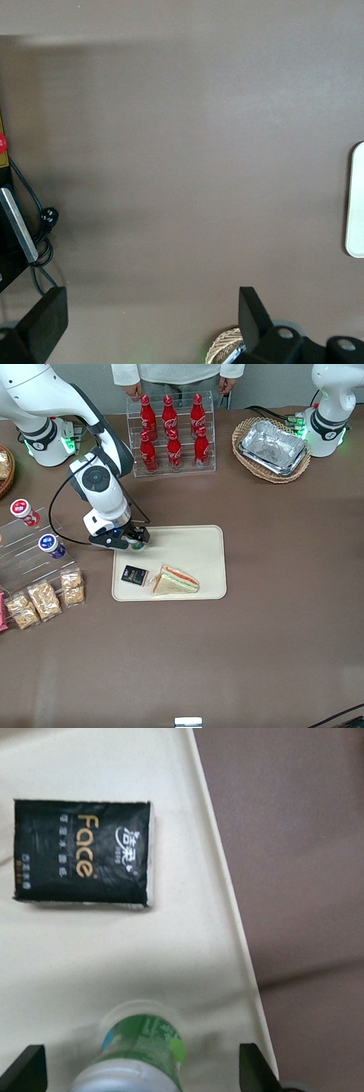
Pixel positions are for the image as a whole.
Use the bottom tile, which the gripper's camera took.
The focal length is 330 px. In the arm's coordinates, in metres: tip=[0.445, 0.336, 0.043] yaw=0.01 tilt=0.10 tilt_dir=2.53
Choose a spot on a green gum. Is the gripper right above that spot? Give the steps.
Green gum: pixel (128, 1088)
Where the gripper would land: (146, 1047)
Error right in the picture ≈ -0.001 m
Error up in the picture ≈ -0.001 m
Picture right, in the arm's axes = (cos(yaw), sin(yaw)) = (cos(0.01), sin(0.01)) = (1.000, 0.010)
Picture up, in the arm's axes = (-sin(yaw), cos(yaw)) = (-0.010, 1.000)
Move = error right * picture right + error up * picture up = -0.001 * (1.000, 0.010) + (-0.001) * (-0.010, 1.000) = (-0.001, -0.001) m
Goal = tip + move = (0.445, 0.336) + (-0.001, -0.001) = (0.444, 0.335) m
Distance to move = sqrt((-0.001)^2 + (-0.001)^2) = 0.001 m
Lined up (within 0.02 m)? 0.001 < 0.02, so yes
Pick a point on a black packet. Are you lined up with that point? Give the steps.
Black packet: pixel (83, 853)
Where the gripper would land: (146, 1047)
Error right in the picture ≈ -0.032 m
Error up in the picture ≈ 0.094 m
Picture right, in the arm's axes = (cos(yaw), sin(yaw)) = (cos(0.01), sin(0.01)) = (1.000, 0.010)
Picture up, in the arm's axes = (-sin(yaw), cos(yaw)) = (-0.010, 1.000)
Move = error right * picture right + error up * picture up = -0.032 * (1.000, 0.010) + 0.094 * (-0.010, 1.000) = (-0.033, 0.094) m
Goal = tip + move = (0.445, 0.336) + (-0.033, 0.094) = (0.412, 0.430) m
Distance to move = sqrt((-0.033)^2 + 0.094^2) = 0.100 m
Lined up (within 0.02 m)? 0.100 >= 0.02, so no
